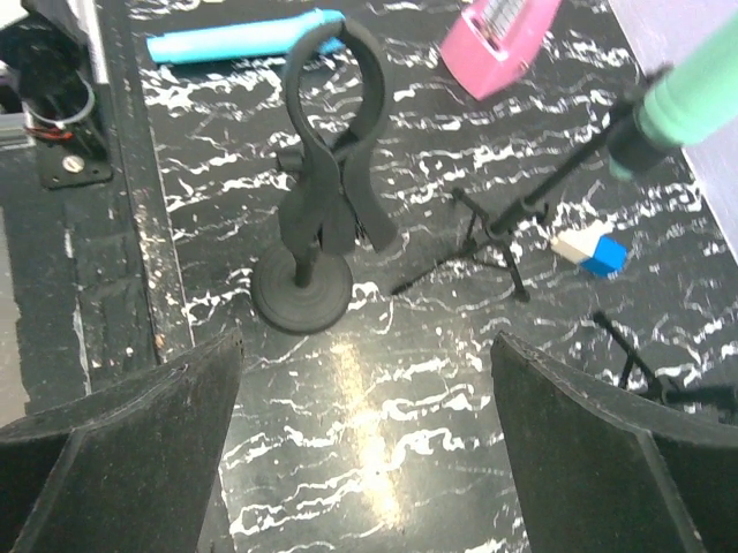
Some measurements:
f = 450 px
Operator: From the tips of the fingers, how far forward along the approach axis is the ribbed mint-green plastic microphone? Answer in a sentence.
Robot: Depth-wise, along the approach, the ribbed mint-green plastic microphone lies in front of the fingers by 9.8 centimetres.
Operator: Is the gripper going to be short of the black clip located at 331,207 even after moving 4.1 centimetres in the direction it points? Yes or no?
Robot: yes
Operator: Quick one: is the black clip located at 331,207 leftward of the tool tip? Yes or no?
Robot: yes
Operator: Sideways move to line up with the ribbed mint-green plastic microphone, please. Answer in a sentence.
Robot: The left-right offset of the ribbed mint-green plastic microphone with respect to the end effector is 13.7 centimetres right.
